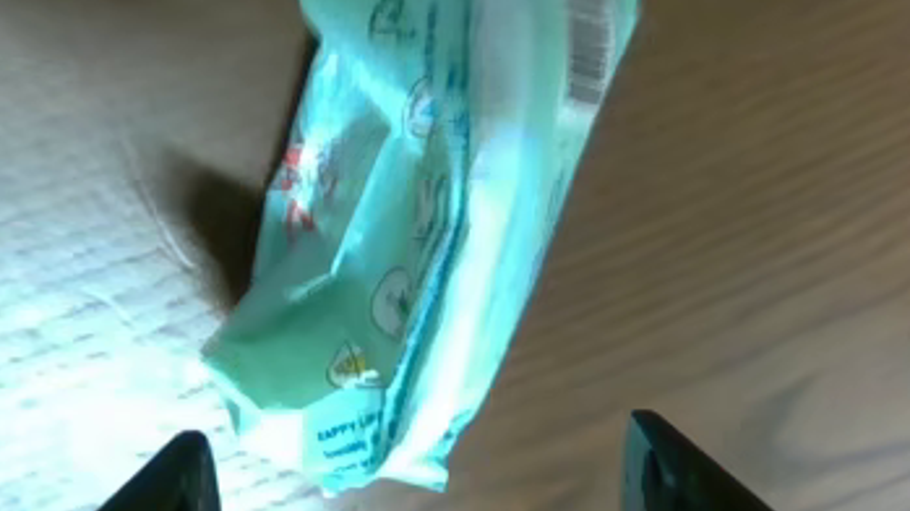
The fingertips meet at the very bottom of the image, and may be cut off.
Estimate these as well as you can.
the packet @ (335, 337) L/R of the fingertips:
left
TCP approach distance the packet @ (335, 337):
47 millimetres
